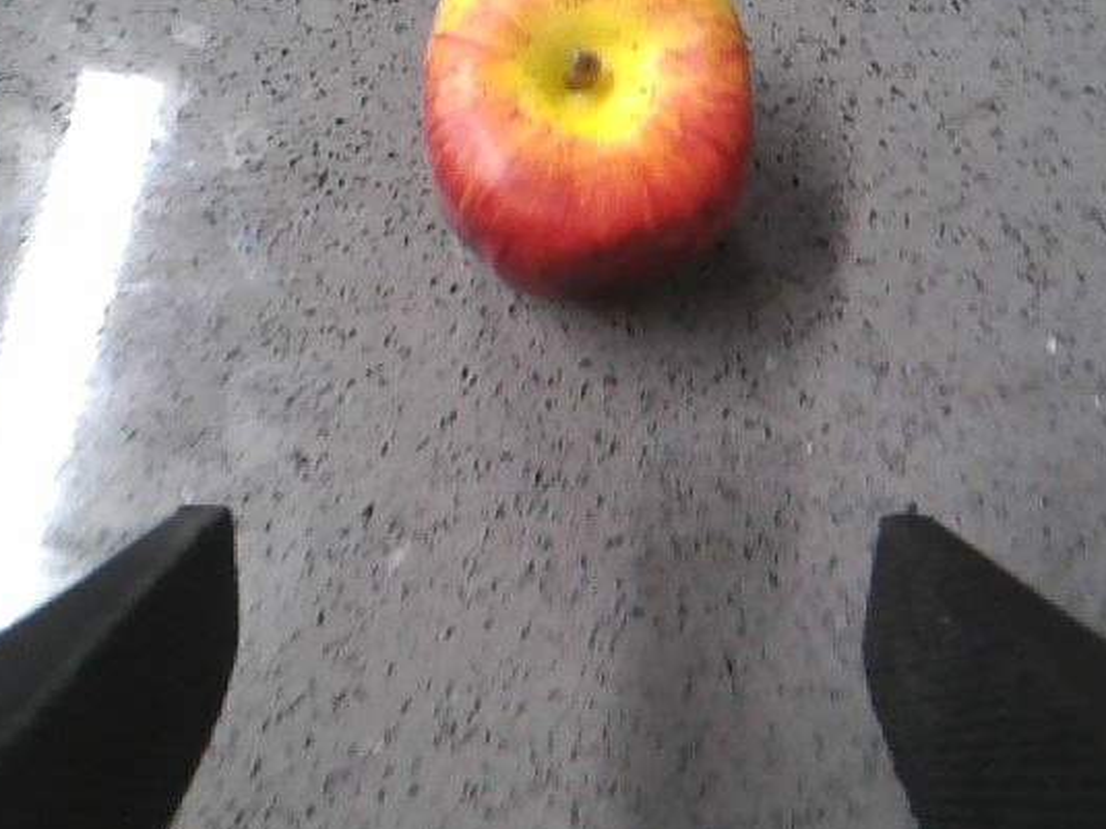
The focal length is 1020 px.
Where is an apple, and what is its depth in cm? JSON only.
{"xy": [590, 81], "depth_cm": 19.2}
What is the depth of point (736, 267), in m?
0.248
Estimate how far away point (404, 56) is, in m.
0.256
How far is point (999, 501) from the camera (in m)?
0.239
